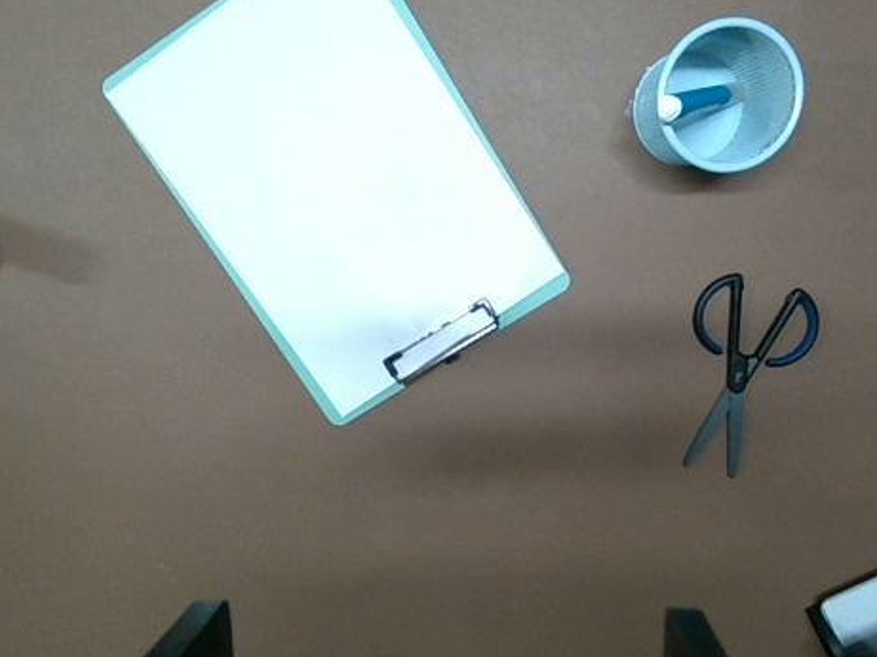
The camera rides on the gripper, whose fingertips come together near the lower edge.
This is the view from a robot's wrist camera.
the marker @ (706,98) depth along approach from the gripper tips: 32.7 centimetres.
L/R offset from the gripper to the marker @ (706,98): Right: 14.4 centimetres.
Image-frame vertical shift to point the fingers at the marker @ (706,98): Up.
